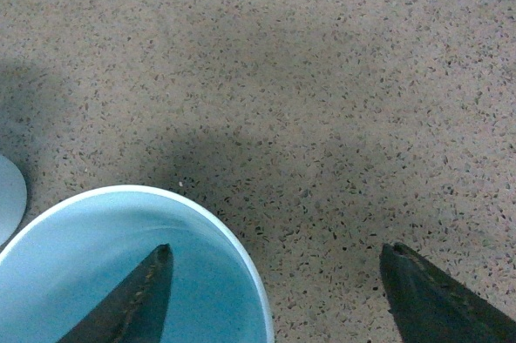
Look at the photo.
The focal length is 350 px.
Give me the in-plane correction for aiming the gripper at the blue cup seen at (64, 265). left by 6.7 cm, down by 1.6 cm
Along the approach direction, how far is the blue cup seen at (64, 265) past the fingertips? 1.0 cm
